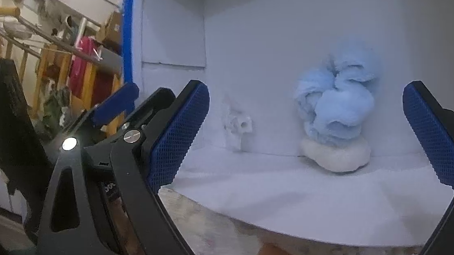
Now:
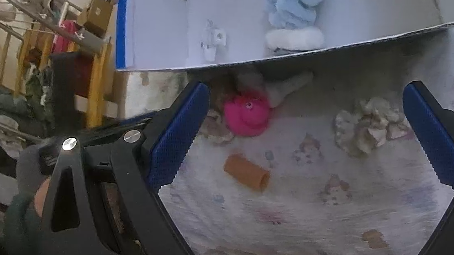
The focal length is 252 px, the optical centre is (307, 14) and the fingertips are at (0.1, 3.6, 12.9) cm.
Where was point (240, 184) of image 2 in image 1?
out of view
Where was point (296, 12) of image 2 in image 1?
[339, 134]
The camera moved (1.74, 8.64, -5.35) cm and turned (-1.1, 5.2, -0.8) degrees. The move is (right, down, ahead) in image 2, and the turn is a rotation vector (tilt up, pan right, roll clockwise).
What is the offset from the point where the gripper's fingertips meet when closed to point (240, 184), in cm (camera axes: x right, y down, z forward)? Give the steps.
Match in image 1: out of view, so can't triangulate
Depth ≈ 21.5 cm
Right of the camera ≈ -7.1 cm
Down from the camera ≈ 18.0 cm
Offset = (right, down, depth) − fingertips = (-7.1, 18.0, 21.5) − (0.1, 3.6, 12.9) = (-7.2, 14.4, 8.6) cm
Would closing now pinch that exact spot? no
